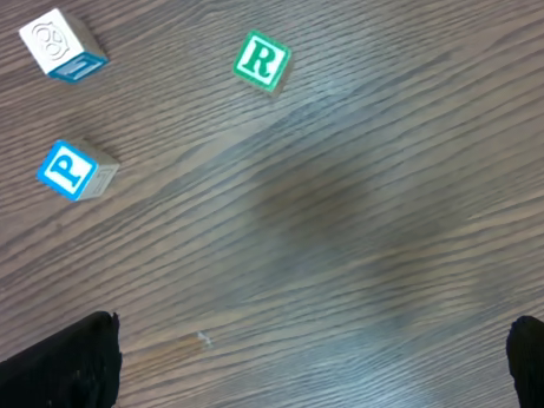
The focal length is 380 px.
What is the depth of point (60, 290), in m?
0.283
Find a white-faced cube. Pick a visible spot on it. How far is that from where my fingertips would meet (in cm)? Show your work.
Where the fingertips would meet: pixel (323, 334), depth ≈ 9.5 cm
White-faced cube: pixel (59, 40), depth ≈ 23.2 cm
Forward = object depth - fingertip depth = 23.2 - 9.5 = 13.7 cm
Right of the fingertips ≈ -16.2 cm
Down from the fingertips ≈ -12.9 cm
Distance = √(forward² + right² + down²) = √(13.7² + (-16.2)² + (-12.9)²) = 24.8 cm
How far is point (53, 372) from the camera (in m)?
0.067
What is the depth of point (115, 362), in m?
0.088
